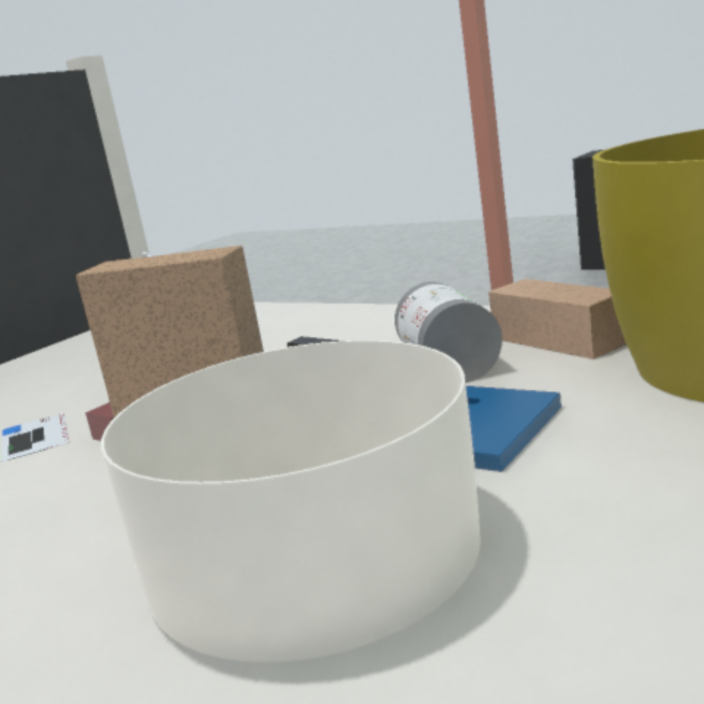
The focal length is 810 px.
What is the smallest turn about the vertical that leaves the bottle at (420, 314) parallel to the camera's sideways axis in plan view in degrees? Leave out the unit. 79
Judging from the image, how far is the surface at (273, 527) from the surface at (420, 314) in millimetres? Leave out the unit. 354
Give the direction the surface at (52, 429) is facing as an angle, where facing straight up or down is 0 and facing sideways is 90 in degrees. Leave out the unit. 0
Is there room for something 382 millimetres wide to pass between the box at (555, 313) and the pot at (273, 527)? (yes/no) no
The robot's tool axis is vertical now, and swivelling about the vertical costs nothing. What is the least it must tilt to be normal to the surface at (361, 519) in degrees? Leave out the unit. 89
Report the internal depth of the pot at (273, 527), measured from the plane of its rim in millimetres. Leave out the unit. 87
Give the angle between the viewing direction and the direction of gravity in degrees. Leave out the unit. 73
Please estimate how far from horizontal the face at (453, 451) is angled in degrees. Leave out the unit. 90
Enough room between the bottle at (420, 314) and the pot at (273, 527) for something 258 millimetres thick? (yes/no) no
